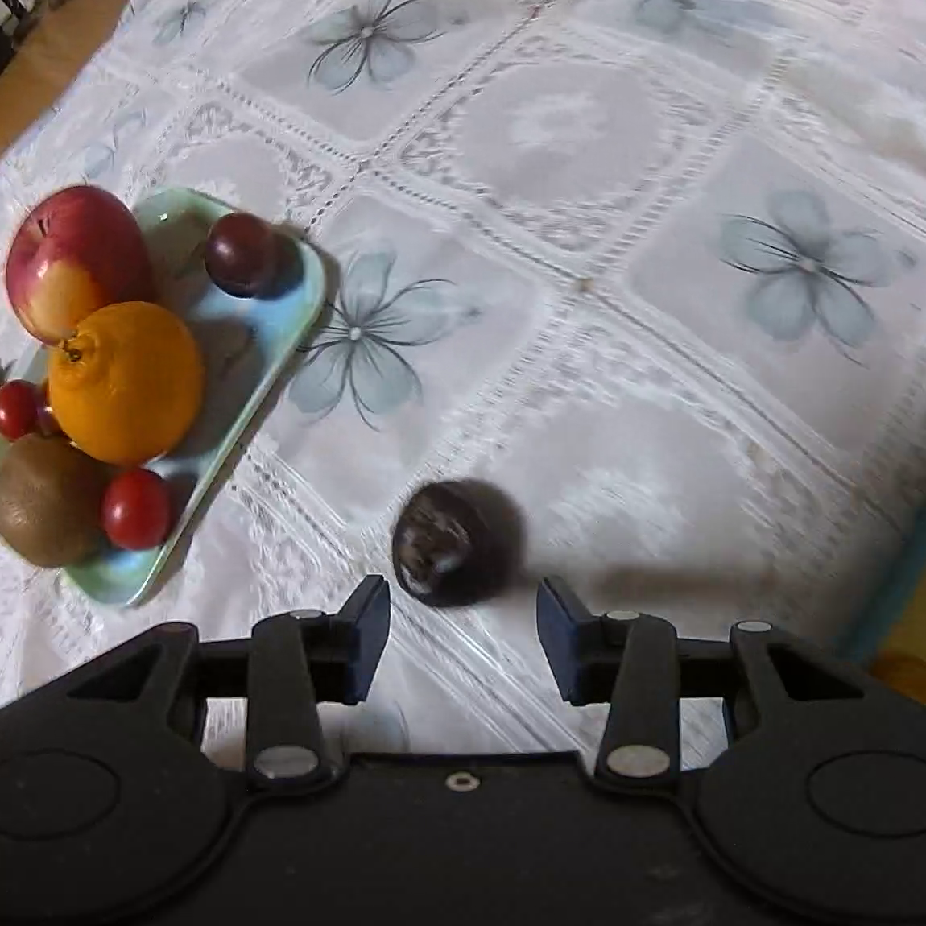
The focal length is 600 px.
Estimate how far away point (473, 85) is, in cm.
25.5
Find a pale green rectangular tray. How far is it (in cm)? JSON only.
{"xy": [175, 217], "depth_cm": 27.0}
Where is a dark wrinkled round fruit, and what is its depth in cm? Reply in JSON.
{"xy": [457, 534], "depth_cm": 18.6}
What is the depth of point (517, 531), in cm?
20.1
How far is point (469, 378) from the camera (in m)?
0.218
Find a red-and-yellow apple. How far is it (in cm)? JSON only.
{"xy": [77, 258], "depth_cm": 20.4}
